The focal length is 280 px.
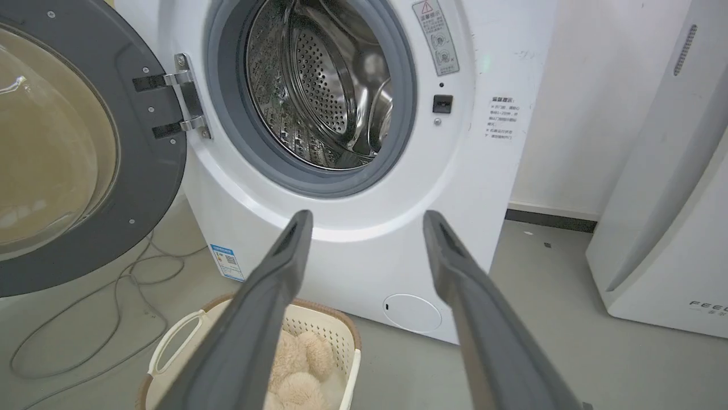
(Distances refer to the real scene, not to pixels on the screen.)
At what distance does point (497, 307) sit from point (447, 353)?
1.915 feet

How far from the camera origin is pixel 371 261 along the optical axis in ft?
1.64

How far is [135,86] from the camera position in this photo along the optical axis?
0.40m

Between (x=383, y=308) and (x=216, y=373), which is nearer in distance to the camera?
(x=216, y=373)

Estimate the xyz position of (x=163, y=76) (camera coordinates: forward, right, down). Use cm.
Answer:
(41.9, -30.6, -19.3)

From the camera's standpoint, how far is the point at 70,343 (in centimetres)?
60.5

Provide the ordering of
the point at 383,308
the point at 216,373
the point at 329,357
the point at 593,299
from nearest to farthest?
1. the point at 216,373
2. the point at 329,357
3. the point at 383,308
4. the point at 593,299

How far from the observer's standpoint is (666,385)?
47.6 cm

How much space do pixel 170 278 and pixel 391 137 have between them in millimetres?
765

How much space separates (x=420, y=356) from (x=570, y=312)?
1.217 ft

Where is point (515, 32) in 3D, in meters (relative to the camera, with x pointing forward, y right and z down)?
(0.267, 0.149, -0.165)

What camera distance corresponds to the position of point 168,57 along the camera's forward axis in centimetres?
43.8

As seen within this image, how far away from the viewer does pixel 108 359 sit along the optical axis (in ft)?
1.88

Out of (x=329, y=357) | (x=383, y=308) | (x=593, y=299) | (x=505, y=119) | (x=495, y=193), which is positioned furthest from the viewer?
(x=593, y=299)

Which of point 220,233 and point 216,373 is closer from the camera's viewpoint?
point 216,373

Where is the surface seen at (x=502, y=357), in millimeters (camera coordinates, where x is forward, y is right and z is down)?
(59, 30, 34)

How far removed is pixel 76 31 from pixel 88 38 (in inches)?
0.52

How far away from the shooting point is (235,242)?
24.22 inches

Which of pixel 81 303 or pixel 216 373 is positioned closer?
pixel 216 373

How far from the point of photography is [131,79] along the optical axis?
38.8 cm

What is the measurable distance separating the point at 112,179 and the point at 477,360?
542 millimetres

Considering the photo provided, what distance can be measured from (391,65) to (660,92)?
1.804ft

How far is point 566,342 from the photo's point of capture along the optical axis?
567 millimetres
